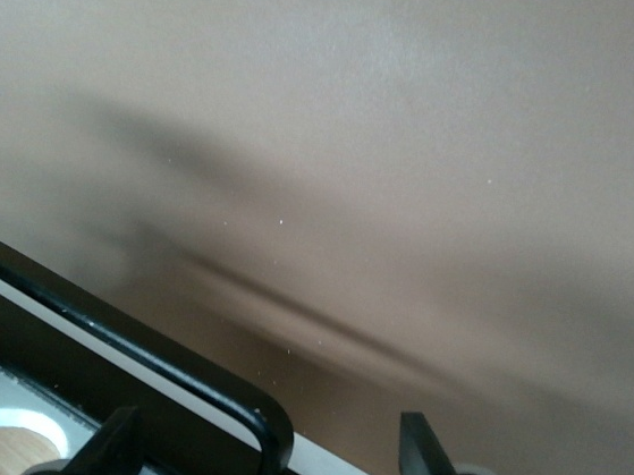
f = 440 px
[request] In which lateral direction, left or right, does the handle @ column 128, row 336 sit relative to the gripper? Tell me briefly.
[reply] Should be left.
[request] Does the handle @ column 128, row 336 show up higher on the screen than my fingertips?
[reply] Yes.
